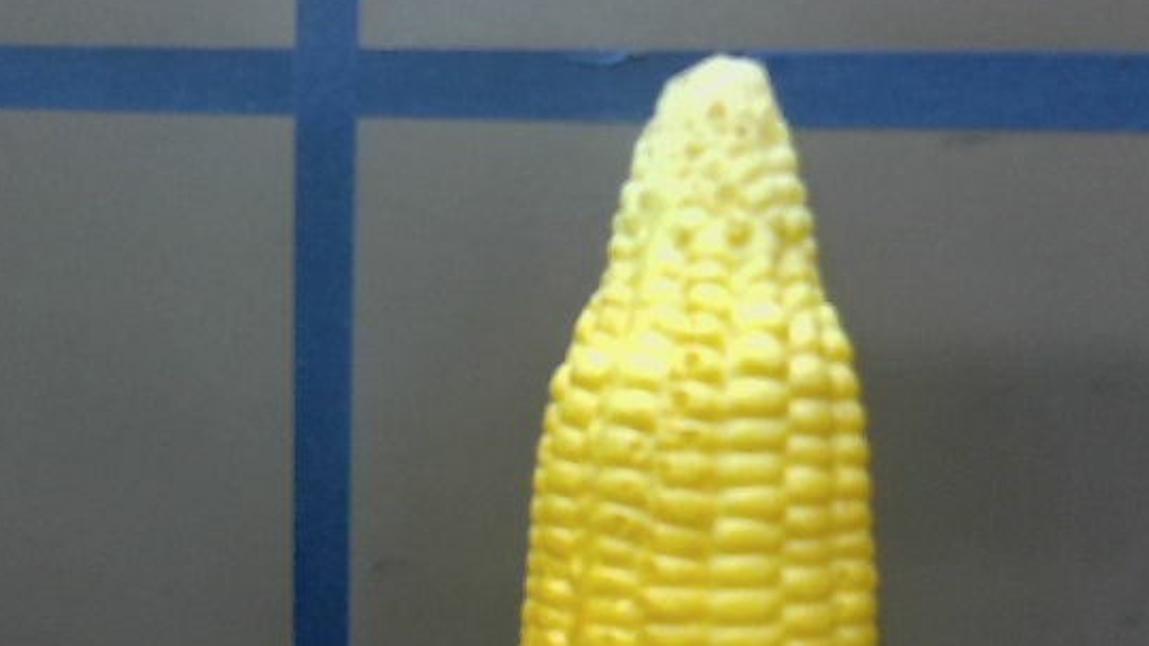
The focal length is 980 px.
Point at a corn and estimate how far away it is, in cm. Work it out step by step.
Position in the image: (706, 623)
Endpoints: (533, 494), (870, 510)
Size in pixels = √((870 - 533)² + (510 - 494)²) = 337 px
Actual size ≈ 4.1 cm
Distance from the camera = focal length · actual size / size in pixels = 980 · 4.1 / 337 = 11.9 cm
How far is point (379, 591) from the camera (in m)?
0.159
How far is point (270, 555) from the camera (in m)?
0.161
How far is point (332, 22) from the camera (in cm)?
14.4
